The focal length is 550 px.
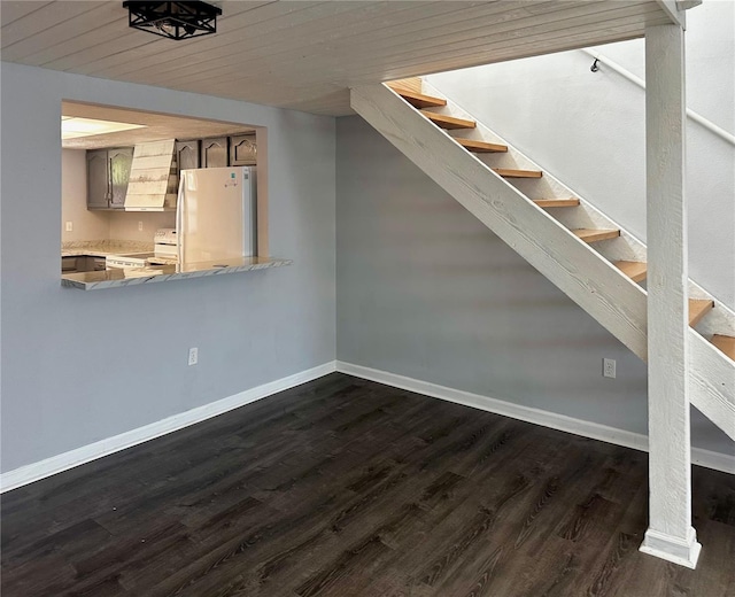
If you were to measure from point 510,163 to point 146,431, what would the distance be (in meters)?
3.00

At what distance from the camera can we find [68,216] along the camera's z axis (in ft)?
20.6

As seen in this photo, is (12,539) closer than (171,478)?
Yes

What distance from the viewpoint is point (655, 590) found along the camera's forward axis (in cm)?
213

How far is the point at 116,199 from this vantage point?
236 inches

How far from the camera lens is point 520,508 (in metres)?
2.73

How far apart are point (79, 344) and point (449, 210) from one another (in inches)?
104

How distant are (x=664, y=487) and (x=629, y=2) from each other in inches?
77.3

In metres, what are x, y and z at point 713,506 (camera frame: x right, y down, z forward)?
(1.73, 1.04, 2.73)

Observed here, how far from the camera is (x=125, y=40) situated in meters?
2.41

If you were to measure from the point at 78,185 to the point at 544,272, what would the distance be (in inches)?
226

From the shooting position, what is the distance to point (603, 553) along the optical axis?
2363 mm

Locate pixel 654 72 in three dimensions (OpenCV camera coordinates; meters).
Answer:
(1.18, -0.93, 2.25)

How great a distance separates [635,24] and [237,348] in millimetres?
3161

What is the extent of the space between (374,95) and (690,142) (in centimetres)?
180

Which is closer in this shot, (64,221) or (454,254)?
(454,254)

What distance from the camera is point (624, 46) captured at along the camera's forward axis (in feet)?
10.7

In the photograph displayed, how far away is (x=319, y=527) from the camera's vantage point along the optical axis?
2.56 m

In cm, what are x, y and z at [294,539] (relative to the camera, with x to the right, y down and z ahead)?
(-33, 109, 247)

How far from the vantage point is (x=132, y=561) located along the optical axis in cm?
230

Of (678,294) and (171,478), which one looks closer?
(678,294)

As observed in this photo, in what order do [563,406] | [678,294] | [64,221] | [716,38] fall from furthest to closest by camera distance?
1. [64,221]
2. [563,406]
3. [716,38]
4. [678,294]

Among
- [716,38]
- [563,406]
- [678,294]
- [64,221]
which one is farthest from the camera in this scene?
[64,221]
